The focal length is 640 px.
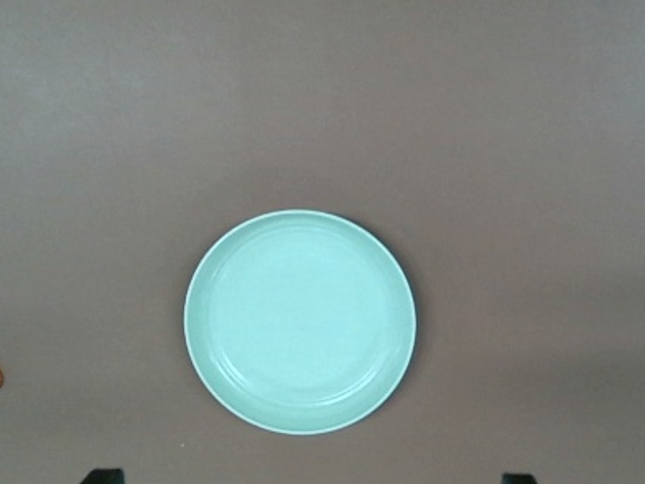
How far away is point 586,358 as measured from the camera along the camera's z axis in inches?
21.67

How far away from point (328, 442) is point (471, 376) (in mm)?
145

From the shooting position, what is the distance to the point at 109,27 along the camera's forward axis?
549mm

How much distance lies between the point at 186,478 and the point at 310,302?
0.210 metres

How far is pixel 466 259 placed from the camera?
1.800ft

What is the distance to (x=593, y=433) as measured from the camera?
1.834 ft

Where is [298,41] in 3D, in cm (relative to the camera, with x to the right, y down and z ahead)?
(-1.9, -16.7, 53.6)

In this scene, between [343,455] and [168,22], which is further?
[343,455]

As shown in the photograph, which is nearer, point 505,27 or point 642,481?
point 505,27

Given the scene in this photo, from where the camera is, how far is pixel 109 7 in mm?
547

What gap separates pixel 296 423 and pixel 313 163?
23.0 centimetres

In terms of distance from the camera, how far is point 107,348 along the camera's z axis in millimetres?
591

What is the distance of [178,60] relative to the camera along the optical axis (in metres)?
0.548

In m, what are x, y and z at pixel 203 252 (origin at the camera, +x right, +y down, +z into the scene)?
(-0.105, 0.010, 0.570)

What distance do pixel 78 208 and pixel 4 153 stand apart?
0.259ft

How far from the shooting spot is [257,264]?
1.835 feet

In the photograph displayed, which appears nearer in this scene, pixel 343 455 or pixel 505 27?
pixel 505 27

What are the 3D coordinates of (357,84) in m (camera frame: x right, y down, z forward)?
(0.030, -0.132, 0.537)

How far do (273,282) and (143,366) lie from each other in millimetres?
147

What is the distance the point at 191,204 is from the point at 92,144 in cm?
10.0

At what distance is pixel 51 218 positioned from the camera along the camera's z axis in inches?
22.76
